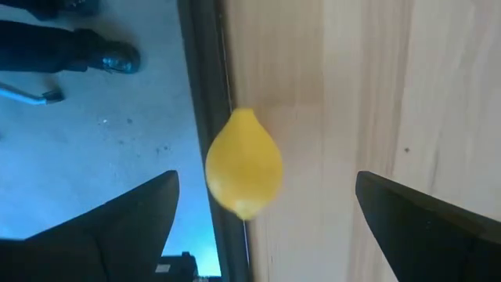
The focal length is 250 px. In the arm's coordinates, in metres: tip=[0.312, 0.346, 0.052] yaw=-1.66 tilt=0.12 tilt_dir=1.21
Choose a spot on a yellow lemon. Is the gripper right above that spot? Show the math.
Yellow lemon: pixel (244, 159)
Spot straight below the gripper: (277, 155)
Gap right in the image ~ -0.018 m
Gap up in the image ~ -0.002 m
Image right, in the arm's axes = (cos(yaw), sin(yaw)) = (cos(-1.66), sin(-1.66)) = (-0.089, -0.996)
Image up, in the arm's axes = (-sin(yaw), cos(yaw)) = (0.996, -0.089)
Move = gap right * image right + gap up * image up = -0.018 * (-0.089, -0.996) + (-0.002) * (0.996, -0.089) = (0.000, 0.018) m
Target = tip + move = (0.312, 0.346) + (0.000, 0.018) = (0.312, 0.364) m
Length of the move = sqrt(0.000**2 + 0.018**2) = 0.018 m
Lined up (within 0.02 m)? 0.018 < 0.02, so yes
